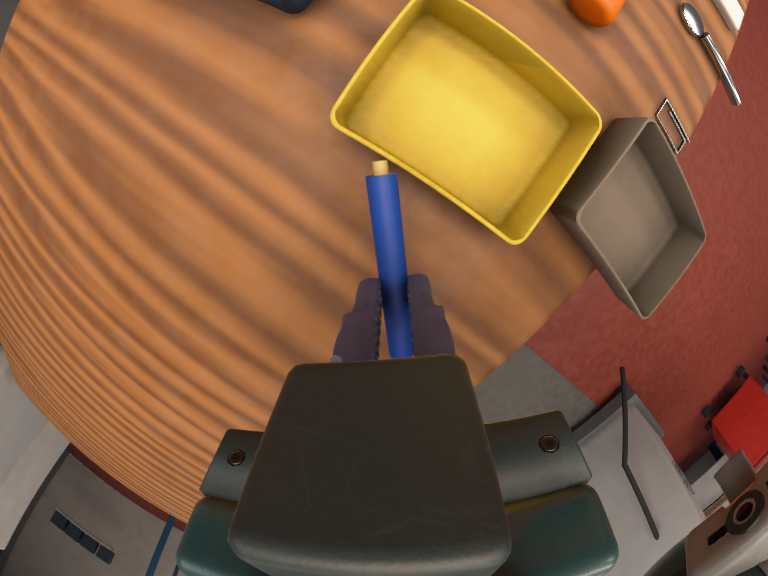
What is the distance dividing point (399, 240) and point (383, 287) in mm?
28

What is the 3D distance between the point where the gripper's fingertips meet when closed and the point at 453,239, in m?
0.08

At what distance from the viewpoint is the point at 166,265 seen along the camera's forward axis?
9.34 inches

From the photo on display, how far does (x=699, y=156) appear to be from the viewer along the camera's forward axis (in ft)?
2.47

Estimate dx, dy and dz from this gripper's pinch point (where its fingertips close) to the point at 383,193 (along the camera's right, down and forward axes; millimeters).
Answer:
(-6, -46, -28)

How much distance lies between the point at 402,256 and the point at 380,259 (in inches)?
0.45

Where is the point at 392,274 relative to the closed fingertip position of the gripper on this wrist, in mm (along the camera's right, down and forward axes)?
(-1, -8, -11)

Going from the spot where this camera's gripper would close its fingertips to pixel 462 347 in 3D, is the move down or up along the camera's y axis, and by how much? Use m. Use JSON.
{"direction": "down", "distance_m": 0.053}

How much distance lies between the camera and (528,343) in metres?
1.18

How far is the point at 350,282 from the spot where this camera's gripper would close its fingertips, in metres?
0.08

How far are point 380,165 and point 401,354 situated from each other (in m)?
0.11

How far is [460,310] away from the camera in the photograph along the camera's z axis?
0.25m

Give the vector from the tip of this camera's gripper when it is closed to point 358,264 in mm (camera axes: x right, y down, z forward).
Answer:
(-26, -19, 65)

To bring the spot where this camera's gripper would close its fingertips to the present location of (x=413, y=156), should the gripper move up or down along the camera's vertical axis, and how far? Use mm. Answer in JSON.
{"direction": "up", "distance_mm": 91}

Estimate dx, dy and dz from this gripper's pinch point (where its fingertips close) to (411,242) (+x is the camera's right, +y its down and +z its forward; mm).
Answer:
(15, -35, 56)

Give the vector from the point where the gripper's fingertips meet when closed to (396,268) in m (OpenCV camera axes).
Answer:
(0.001, -0.011, -0.012)

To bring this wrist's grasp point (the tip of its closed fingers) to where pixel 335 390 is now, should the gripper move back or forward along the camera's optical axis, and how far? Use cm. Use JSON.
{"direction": "back", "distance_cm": 12.4}

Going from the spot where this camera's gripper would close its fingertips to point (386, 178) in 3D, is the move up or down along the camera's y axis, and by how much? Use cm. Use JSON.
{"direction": "up", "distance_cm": 5.3}

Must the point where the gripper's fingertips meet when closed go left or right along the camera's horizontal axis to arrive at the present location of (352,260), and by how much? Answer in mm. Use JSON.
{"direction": "left", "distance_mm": 30}

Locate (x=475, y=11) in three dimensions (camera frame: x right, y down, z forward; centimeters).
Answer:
(5.2, -15.7, 11.6)
